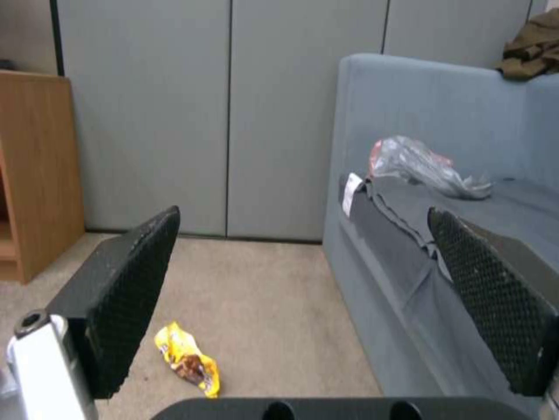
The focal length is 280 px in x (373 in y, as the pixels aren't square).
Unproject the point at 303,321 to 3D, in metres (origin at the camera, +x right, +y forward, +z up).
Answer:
(0.068, 0.839, -0.250)

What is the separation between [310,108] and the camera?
3.729 ft

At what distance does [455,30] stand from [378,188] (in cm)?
73.3

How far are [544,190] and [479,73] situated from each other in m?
0.359

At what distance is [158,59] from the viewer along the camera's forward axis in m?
1.037

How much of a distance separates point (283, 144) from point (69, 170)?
80.2 cm

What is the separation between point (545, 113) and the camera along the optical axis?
96.8 cm

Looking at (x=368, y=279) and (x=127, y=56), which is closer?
(x=368, y=279)

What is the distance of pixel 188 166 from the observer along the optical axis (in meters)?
1.163

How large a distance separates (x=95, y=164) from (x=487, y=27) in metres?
1.568

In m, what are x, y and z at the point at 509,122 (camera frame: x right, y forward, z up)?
(0.830, 1.017, 0.234)

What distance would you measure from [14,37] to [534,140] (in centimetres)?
180.8

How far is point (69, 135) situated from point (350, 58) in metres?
1.026

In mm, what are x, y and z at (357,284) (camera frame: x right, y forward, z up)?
(205, 747, -149)

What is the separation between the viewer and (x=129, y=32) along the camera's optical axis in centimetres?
100.0

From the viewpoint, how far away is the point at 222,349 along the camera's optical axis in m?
0.714

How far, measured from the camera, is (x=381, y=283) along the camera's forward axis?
2.000 feet

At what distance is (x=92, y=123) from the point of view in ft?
3.497

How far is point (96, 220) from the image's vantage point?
117.0 centimetres

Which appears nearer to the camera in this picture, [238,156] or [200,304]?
[200,304]
